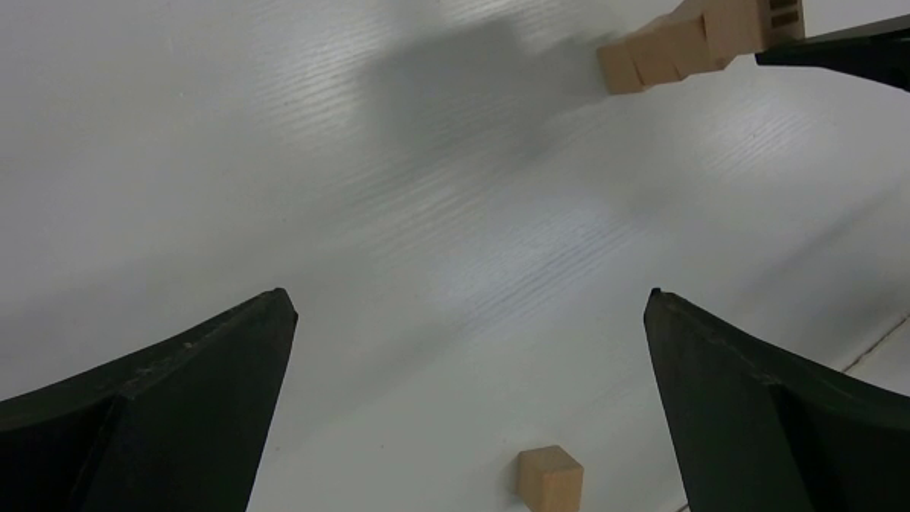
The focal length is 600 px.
What's the depth of the loose cube in this frame? A rough figure will do. Answer: 35 centimeters.
Tell me which way, left or right, the TCP should go for the loose cube. Answer: Right.
